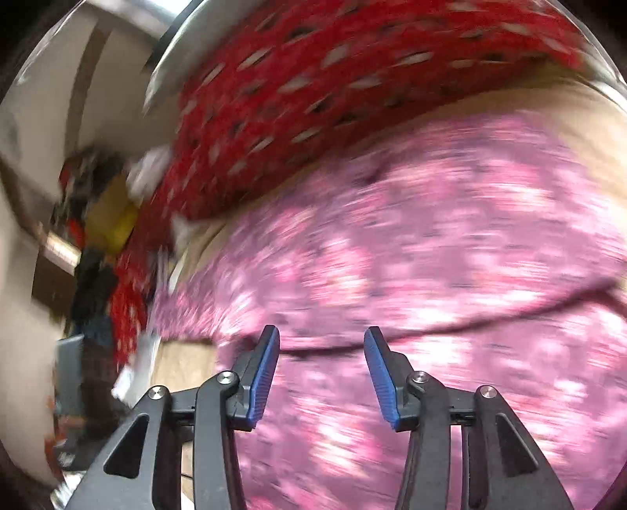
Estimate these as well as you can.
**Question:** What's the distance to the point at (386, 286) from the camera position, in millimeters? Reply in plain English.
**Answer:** Approximately 170 millimeters.

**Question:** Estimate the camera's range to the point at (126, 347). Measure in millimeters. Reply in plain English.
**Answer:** 636 millimeters or so.

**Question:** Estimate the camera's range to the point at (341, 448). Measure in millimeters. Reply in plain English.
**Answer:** It's 128 millimeters away.

